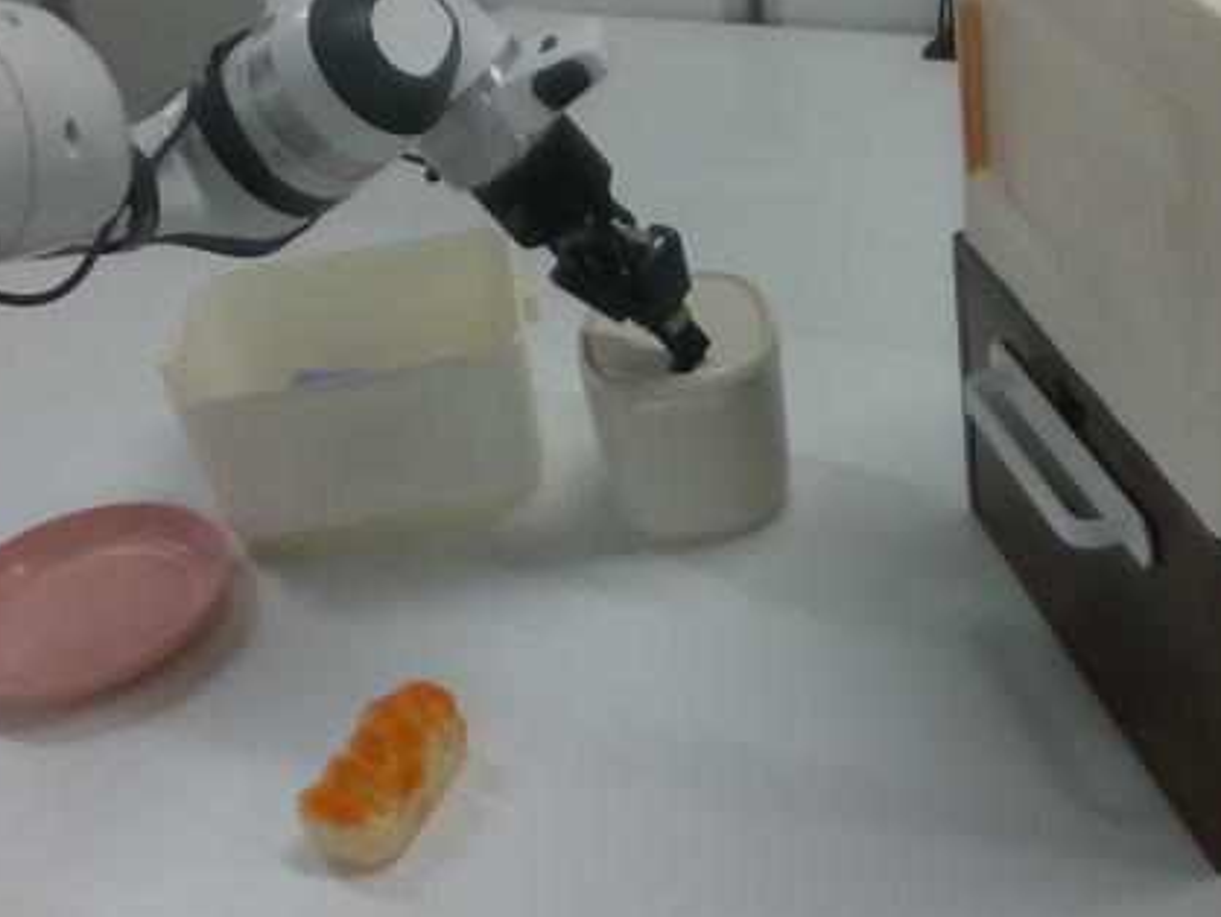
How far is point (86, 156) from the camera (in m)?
0.724
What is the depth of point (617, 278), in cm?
107.3
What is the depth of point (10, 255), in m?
0.727
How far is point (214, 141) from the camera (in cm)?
93.2
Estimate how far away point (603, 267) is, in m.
1.067
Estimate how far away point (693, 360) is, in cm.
111.5
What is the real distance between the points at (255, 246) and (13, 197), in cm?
28.7
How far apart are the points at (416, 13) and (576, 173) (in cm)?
14.7
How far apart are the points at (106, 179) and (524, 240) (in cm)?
34.4
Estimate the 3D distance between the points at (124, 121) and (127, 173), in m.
0.023
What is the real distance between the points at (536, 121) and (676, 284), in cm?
13.9
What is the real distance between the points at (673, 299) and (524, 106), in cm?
15.3
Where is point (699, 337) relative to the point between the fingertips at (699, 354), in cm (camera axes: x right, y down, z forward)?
0.0, -1.1, -1.4
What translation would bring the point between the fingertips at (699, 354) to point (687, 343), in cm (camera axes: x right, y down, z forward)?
-0.7, -0.7, -2.0
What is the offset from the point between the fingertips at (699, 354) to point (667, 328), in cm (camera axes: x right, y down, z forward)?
-2.0, -1.6, -2.1
